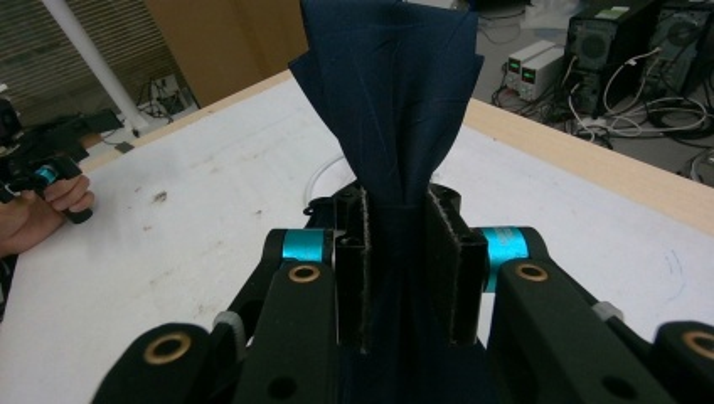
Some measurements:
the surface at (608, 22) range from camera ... 118.4 cm
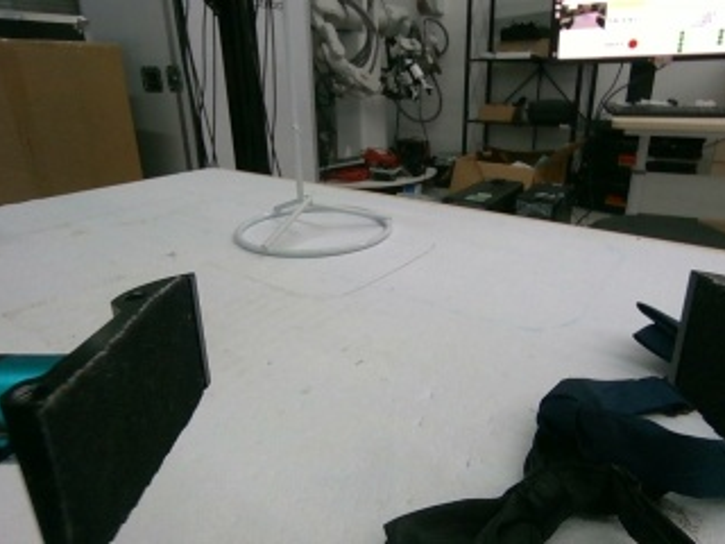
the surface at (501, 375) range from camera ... 22.6 cm
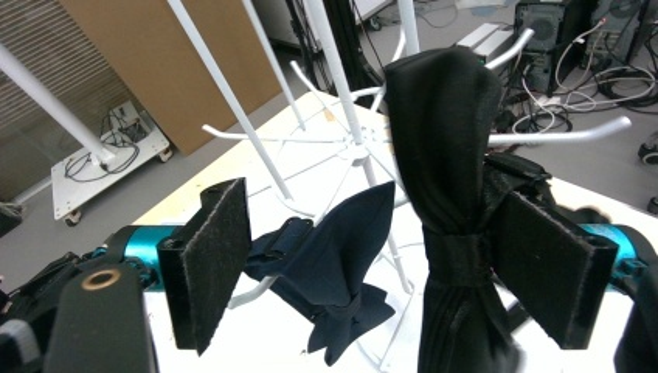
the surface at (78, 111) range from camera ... 207.9 cm
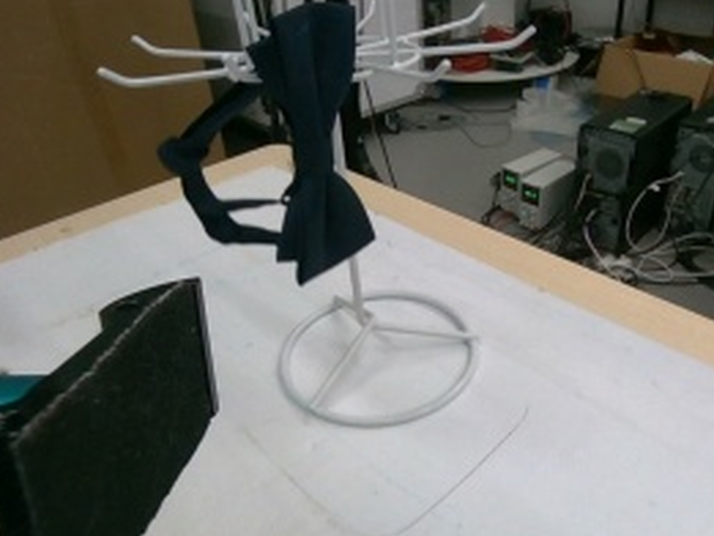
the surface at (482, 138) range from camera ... 245.5 cm
